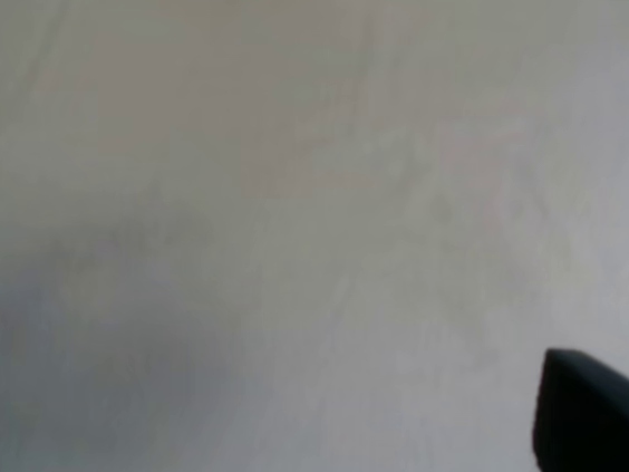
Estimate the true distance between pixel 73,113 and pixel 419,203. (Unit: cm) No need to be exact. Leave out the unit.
21
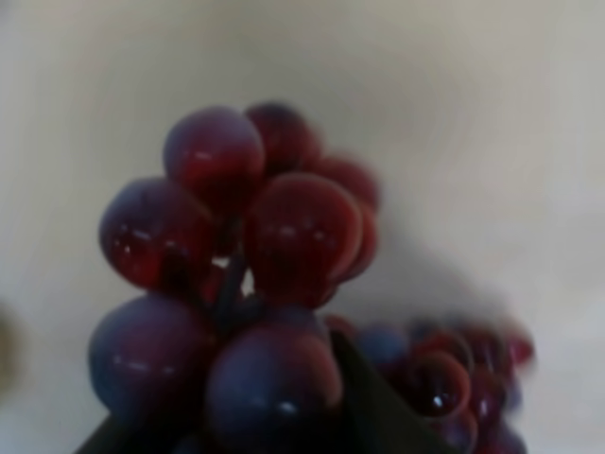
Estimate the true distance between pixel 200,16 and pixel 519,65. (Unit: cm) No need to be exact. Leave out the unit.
13
